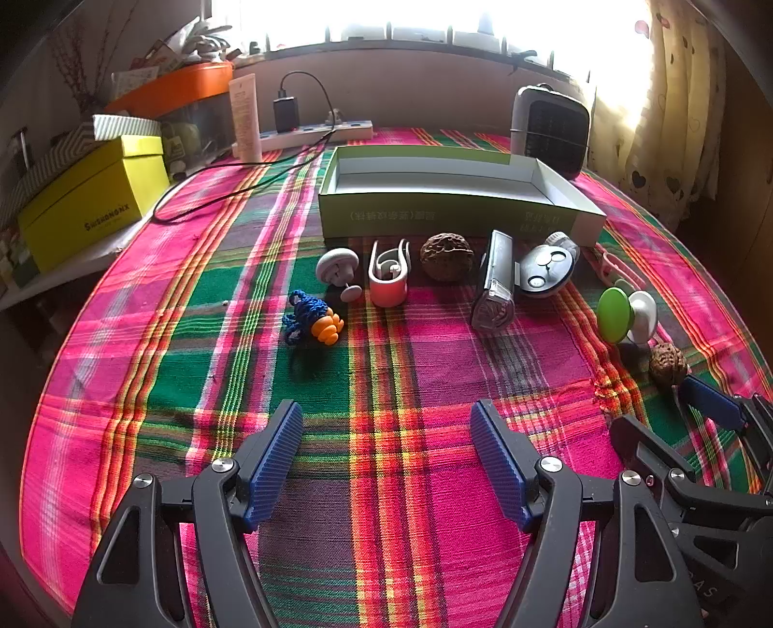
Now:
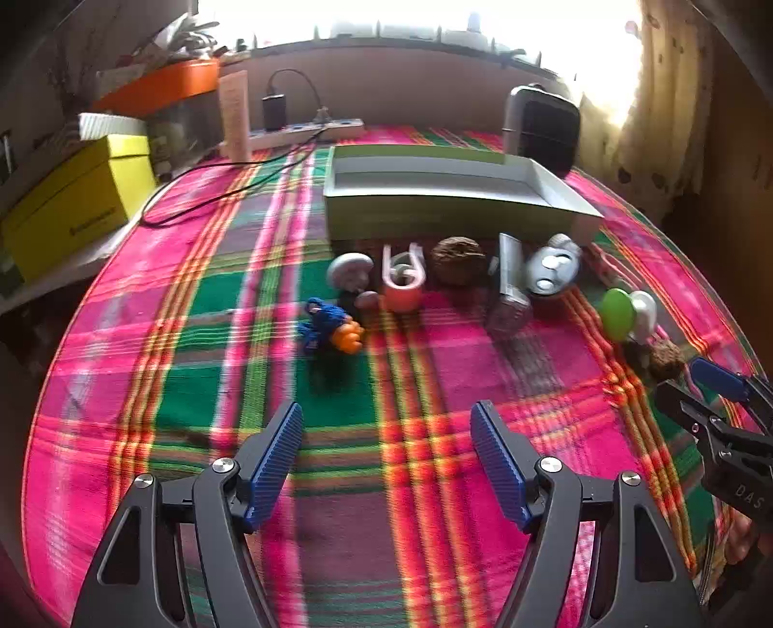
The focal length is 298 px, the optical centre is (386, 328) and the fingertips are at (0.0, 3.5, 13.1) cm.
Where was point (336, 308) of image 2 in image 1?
[317, 300]
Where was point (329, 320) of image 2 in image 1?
[310, 312]
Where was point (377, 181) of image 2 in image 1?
[378, 181]
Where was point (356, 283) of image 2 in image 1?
[343, 278]
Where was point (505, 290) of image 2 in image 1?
[490, 286]
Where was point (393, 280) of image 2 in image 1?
[377, 275]
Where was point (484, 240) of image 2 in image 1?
[480, 238]
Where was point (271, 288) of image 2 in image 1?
[266, 282]
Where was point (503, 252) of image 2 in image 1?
[493, 248]
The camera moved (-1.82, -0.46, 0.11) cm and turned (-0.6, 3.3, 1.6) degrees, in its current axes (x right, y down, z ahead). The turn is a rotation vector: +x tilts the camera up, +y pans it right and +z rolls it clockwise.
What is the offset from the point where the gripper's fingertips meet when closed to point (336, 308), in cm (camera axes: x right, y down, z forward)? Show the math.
Match in image 1: (317, 300)
Lens distortion: small
Corrected for the turn = (317, 300) rotated by (0.6, -3.3, -1.6) degrees = (298, 299)
Parallax in x = 298 - 336 = -38 px
Pixels from centre = 298 - 386 = -88 px
Depth = (focal length · move right - pixels from centre · move ahead) / parallax = (298 · (-1.82) - (-88) · 0.11) / (-38) = (-542.36 - (-9.68)) / (-38) = -532.68 / (-38) = 14.0 cm
Right of the camera = (x - centre x) · depth / focal length = (336 - 386) · 14.0 / 298 = -2.3 cm
Down from the camera = (y - centre y) · depth / focal length = (308 - 328) · 14.0 / 298 = -0.9 cm
Offset = (right, down, depth) - fingertips = (-2.3, -0.9, 14.0) - (0.0, 3.5, 13.1) = (-2.3, -4.4, 0.9) cm
Would the fingertips close on that exact spot? no
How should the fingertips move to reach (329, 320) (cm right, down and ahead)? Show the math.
Match in image 1: (310, 312)
Lens distortion: small
Corrected for the turn = (310, 312) rotated by (0.6, -3.3, -1.6) degrees = (291, 311)
Parallax in x = 291 - 329 = -38 px
Pixels from centre = 291 - 386 = -95 px
Depth = (focal length · move right - pixels from centre · move ahead) / parallax = (298 · (-1.82) - (-95) · 0.11) / (-38) = (-542.36 - (-10.45)) / (-38) = -531.91 / (-38) = 14.0 cm
Right of the camera = (x - centre x) · depth / focal length = (329 - 386) · 14.0 / 298 = -2.7 cm
Down from the camera = (y - centre y) · depth / focal length = (320 - 328) · 14.0 / 298 = -0.4 cm
Offset = (right, down, depth) - fingertips = (-2.7, -0.4, 14.0) - (0.0, 3.5, 13.1) = (-2.7, -3.9, 0.9) cm
Would the fingertips close on that exact spot? no
